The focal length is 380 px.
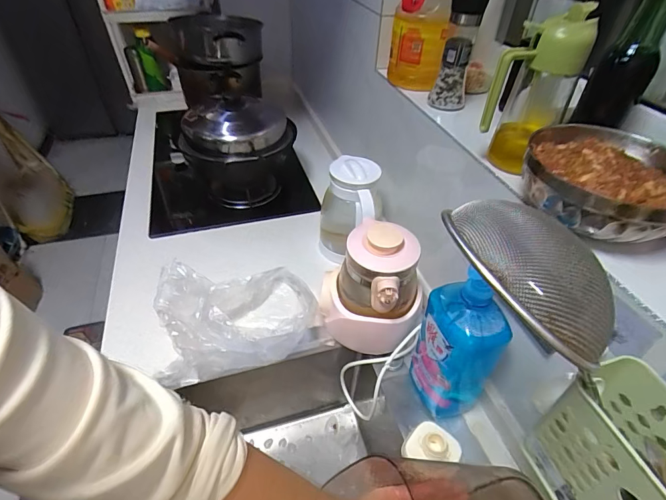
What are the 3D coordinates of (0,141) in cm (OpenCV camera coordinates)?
(-161.6, -52.8, 185.6)

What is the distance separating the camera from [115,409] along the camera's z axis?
0.252m

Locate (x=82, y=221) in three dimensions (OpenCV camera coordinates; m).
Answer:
(-1.306, -0.147, 1.990)

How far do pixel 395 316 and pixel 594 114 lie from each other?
0.385m

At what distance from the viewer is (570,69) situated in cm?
43.4

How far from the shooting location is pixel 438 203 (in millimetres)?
889

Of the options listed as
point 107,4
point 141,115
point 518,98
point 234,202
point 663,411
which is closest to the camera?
point 663,411

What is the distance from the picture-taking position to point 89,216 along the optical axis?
2019 mm

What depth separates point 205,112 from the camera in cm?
87.6

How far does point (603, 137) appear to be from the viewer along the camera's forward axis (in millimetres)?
458

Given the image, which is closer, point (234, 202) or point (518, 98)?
point (518, 98)

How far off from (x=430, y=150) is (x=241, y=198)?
1.558ft

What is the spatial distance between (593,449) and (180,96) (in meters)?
1.505

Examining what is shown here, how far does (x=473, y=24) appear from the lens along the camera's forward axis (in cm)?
56.3

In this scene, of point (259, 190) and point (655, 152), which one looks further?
point (259, 190)

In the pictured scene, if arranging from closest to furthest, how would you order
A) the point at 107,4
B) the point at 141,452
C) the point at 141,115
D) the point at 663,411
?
the point at 141,452 < the point at 663,411 < the point at 107,4 < the point at 141,115

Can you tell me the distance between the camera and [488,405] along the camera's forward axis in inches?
23.32

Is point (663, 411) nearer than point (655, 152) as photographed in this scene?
Yes

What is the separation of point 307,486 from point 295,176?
76.4 centimetres

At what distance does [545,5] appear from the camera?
543 mm

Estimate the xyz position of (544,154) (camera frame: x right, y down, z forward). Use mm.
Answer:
(242, -109, 437)

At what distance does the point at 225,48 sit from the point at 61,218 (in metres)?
1.463

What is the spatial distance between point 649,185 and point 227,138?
0.727 m
